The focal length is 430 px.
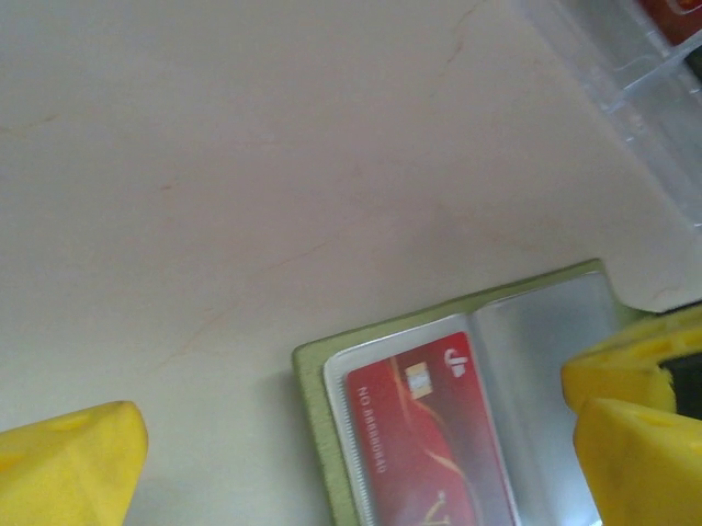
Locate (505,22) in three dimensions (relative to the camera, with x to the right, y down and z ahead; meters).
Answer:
(0.075, -0.117, 0.208)

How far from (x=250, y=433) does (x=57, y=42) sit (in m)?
0.149

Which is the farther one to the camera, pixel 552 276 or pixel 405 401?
pixel 552 276

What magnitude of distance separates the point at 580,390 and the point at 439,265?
2.71 inches

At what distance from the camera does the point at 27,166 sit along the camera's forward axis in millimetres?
138

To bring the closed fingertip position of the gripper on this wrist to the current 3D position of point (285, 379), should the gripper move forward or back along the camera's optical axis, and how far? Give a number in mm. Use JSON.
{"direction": "forward", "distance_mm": 59}

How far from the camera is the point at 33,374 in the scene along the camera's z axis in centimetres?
13.1

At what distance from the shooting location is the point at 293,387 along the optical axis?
0.154 m

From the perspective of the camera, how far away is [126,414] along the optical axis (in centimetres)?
8.8

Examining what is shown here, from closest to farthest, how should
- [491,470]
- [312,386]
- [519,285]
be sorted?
[312,386], [491,470], [519,285]

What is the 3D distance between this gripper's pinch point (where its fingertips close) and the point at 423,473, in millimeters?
63

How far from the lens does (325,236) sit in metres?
0.165

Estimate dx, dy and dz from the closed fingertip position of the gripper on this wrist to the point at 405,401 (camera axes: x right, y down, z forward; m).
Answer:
(0.016, 0.011, 0.049)

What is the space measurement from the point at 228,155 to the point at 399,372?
3.89 inches

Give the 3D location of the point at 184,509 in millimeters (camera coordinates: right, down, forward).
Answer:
(-54, 80, 138)

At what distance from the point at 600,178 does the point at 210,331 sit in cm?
19.6

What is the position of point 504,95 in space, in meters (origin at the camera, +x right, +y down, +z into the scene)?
(0.072, -0.078, 0.201)

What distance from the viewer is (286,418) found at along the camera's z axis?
0.496ft

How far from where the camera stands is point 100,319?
138 millimetres

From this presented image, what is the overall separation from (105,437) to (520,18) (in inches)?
9.48

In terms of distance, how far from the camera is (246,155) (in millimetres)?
160

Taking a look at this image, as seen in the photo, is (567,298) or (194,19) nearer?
(194,19)

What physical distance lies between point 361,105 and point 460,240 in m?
0.070

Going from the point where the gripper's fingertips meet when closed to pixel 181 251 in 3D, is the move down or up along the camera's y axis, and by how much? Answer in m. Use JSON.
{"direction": "up", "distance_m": 0.039}

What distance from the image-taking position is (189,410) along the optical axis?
0.142 m

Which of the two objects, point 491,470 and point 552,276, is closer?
point 491,470

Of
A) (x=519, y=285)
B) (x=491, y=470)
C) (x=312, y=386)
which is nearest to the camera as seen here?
(x=312, y=386)
